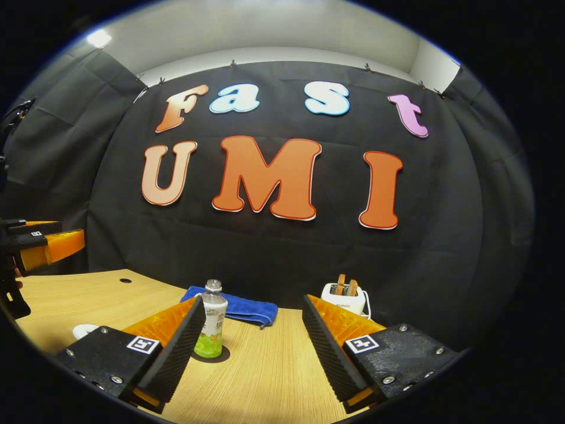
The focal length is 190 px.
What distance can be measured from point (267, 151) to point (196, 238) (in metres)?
0.411

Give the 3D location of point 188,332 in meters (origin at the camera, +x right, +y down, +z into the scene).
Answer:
(-0.053, 0.083, 0.082)

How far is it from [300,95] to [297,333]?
3.104 ft

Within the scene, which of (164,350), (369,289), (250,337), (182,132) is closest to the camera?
(164,350)

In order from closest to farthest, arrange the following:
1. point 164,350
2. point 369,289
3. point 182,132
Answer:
1. point 164,350
2. point 369,289
3. point 182,132

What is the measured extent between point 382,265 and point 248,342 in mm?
469

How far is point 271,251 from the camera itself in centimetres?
57.5

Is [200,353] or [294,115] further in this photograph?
[294,115]

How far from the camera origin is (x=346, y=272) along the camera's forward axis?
549mm

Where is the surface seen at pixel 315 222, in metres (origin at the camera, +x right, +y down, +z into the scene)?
(0.101, 0.036, 0.564)

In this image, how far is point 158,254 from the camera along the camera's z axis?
23.66 inches

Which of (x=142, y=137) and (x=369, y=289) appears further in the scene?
(x=142, y=137)

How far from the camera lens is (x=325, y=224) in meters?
0.561

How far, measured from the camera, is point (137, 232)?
60.8cm

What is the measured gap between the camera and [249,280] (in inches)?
22.79

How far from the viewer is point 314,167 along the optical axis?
1.899 ft

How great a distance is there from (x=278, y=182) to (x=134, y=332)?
0.557m

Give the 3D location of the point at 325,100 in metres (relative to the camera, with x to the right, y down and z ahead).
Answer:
(0.191, -0.500, 0.627)

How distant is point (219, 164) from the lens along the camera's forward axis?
0.609 metres

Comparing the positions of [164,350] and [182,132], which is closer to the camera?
[164,350]

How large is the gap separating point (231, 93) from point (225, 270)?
2.828 ft

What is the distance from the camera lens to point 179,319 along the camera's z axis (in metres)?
0.089

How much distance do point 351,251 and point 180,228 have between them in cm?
58.2
